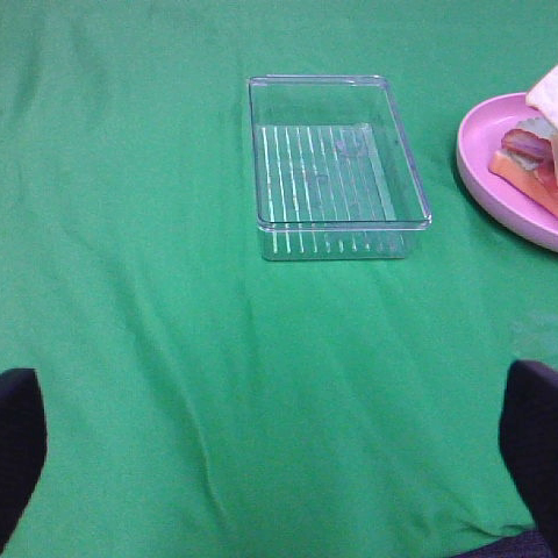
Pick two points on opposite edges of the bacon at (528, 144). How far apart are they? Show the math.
Actual size ≈ 4.3 cm
Edge pixels: (504, 136), (551, 152)
Size in pixels = √((551 - 504)² + (152 - 136)²) = 50 px
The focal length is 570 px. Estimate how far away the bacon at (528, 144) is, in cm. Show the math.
Depth = focal length · actual size / size in pixels = 570 · 4.3 / 50 = 49.0 cm
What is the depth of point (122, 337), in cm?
40.8
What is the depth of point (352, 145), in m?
0.56
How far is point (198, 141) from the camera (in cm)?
54.9
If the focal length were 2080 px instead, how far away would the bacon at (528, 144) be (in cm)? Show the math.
Depth = focal length · actual size / size in pixels = 2080 · 4.3 / 50 = 178.9 cm
